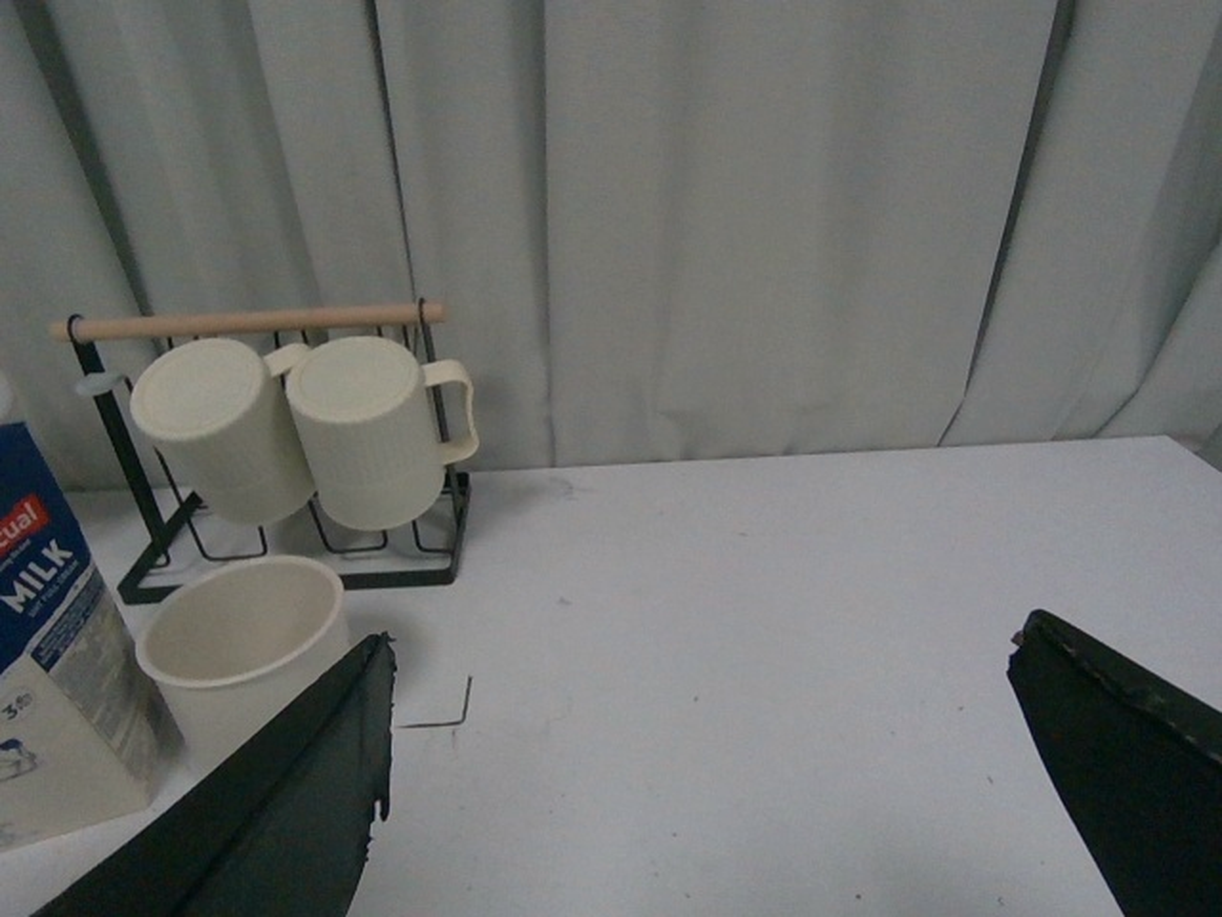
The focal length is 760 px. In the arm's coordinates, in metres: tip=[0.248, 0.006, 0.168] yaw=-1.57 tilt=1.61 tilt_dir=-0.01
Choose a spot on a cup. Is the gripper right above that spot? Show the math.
Cup: pixel (239, 629)
Where the gripper would land: below the picture
Offset right in the picture ≈ -0.217 m
Offset up in the picture ≈ 0.246 m
Picture right, in the arm's axes = (cos(yaw), sin(yaw)) = (cos(-1.57), sin(-1.57)) = (0.001, -1.000)
Picture up, in the arm's axes = (-sin(yaw), cos(yaw)) = (1.000, 0.001)
Move = offset right × picture right + offset up × picture up = -0.217 × (0.001, -1.000) + 0.246 × (1.000, 0.001) = (0.246, 0.217) m
Goal = tip + move = (0.248, 0.006) + (0.246, 0.217) = (0.494, 0.223) m
Distance to move = √(0.246² + 0.217²) = 0.328 m
Lined up (within 0.02 m)? 0.328 ≥ 0.02, so no
